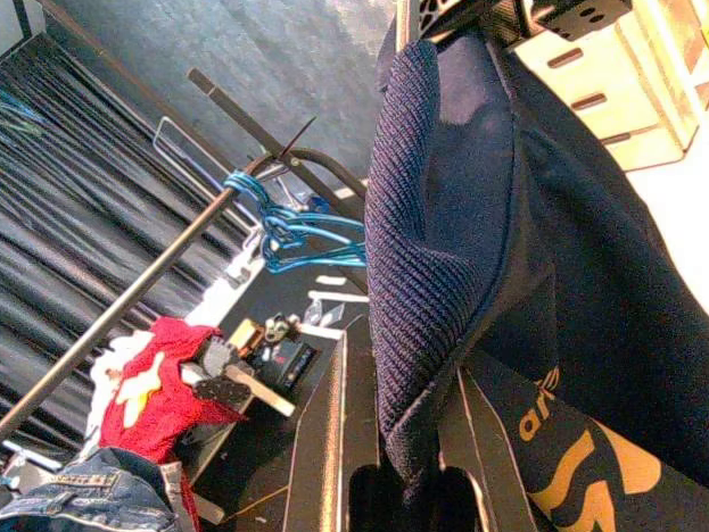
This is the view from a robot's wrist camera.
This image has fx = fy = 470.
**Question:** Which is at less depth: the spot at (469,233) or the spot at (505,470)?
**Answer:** spot at (505,470)

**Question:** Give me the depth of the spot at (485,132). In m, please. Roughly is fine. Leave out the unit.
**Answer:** 0.11

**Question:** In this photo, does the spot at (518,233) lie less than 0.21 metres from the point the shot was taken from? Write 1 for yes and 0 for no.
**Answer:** 1

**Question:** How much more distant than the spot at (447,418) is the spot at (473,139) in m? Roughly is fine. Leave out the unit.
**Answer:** 0.04

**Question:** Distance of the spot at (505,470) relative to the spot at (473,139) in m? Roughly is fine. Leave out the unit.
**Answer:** 0.08

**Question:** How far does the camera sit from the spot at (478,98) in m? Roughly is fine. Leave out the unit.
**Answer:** 0.13

